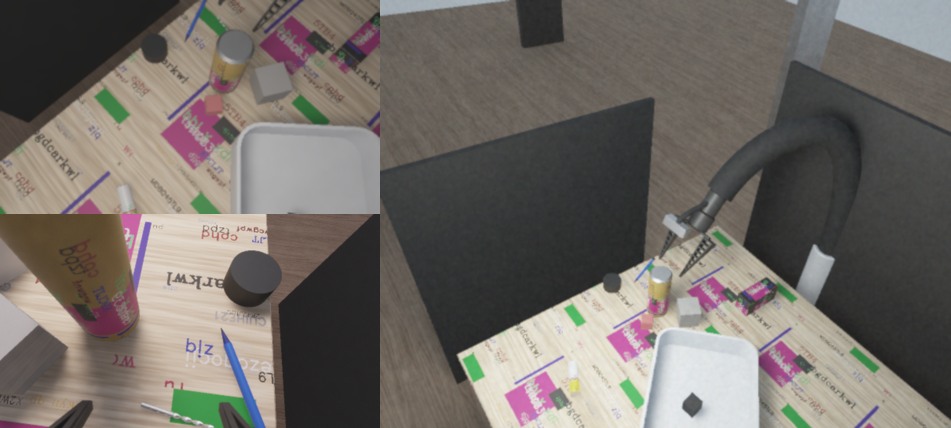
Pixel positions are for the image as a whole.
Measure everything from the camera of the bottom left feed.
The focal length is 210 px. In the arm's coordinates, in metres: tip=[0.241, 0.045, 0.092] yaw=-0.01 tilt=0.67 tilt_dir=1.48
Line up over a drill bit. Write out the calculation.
Drill bit: at (174, 415)
Where the gripper would land if lowered vertically: (157, 408)
Gap right in the picture ≈ 0.013 m
Gap up in the picture ≈ -0.005 m
Picture right, in the arm's axes = (cos(yaw), sin(yaw)) = (cos(-0.01), sin(-0.01)) = (1.000, -0.010)
Picture up, in the arm's axes = (-sin(yaw), cos(yaw)) = (0.010, 1.000)
Move = gap right × picture right + gap up × picture up = 0.013 × (1.000, -0.010) + (-0.005) × (0.010, 1.000) = (0.013, -0.005) m
New position = tip + move = (0.241, 0.045) + (0.013, -0.005) = (0.254, 0.040) m
Distance to move = √(0.013² + (-0.005)²) = 0.014 m
Already lined up (within 0.02 m)? 0.014 < 0.02, so yes
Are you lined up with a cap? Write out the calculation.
Cap: at (251, 278)
Where the gripper would land if lowered vertically: (157, 408)
Gap right in the picture ≈ 0.080 m
Gap up in the picture ≈ 0.109 m
Picture right, in the arm's axes = (cos(yaw), sin(yaw)) = (cos(-0.01), sin(-0.01)) = (1.000, -0.010)
Picture up, in the arm's axes = (-sin(yaw), cos(yaw)) = (0.010, 1.000)
Move = gap right × picture right + gap up × picture up = 0.080 × (1.000, -0.010) + 0.109 × (0.010, 1.000) = (0.081, 0.108) m
New position = tip + move = (0.241, 0.045) + (0.081, 0.108) = (0.322, 0.153) m
Distance to move = √(0.081² + 0.108²) = 0.135 m
Lined up (within 0.02 m)? 0.135 ≥ 0.02, so no
